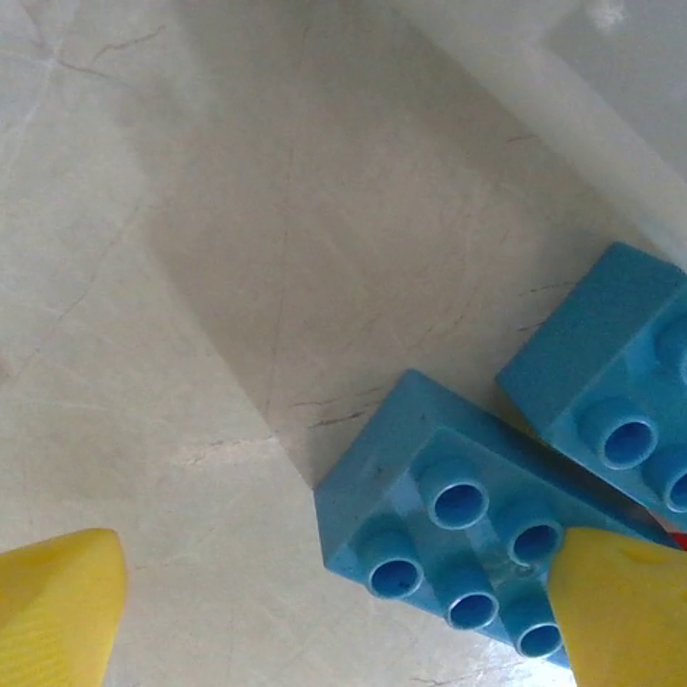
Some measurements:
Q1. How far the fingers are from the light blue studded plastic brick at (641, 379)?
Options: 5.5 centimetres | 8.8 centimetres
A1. 5.5 centimetres

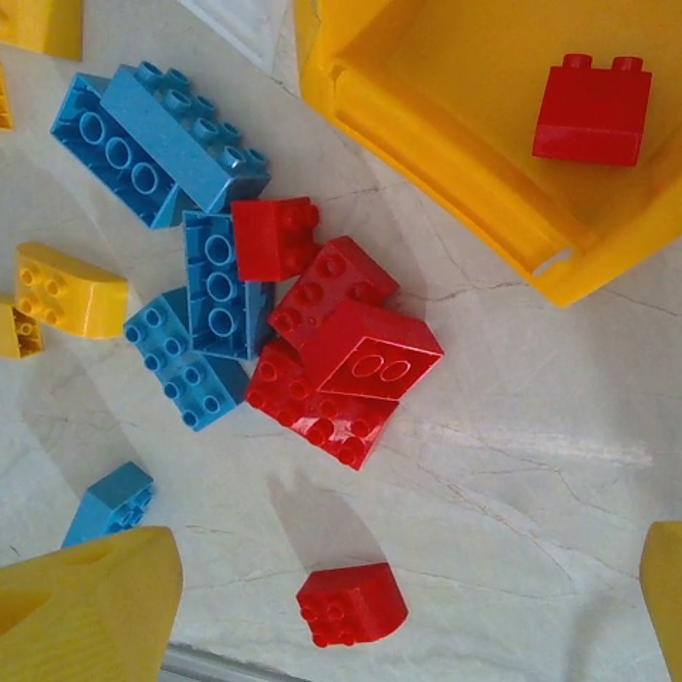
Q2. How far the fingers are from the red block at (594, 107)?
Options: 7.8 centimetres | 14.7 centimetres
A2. 14.7 centimetres

